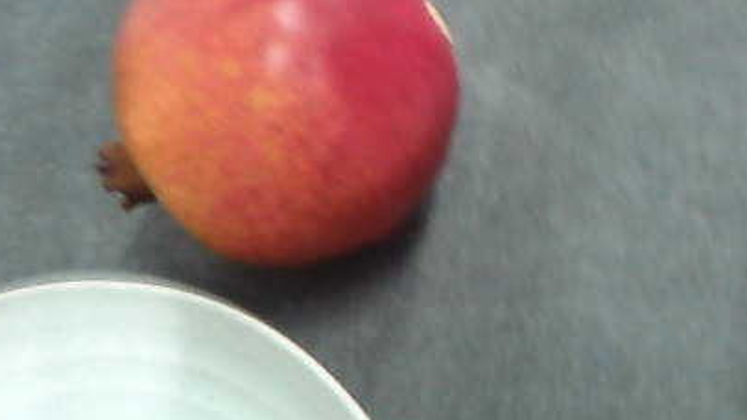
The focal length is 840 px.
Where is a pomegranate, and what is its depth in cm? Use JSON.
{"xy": [288, 76], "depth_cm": 17.1}
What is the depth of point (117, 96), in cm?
19.2
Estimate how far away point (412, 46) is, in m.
0.184
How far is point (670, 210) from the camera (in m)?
0.202
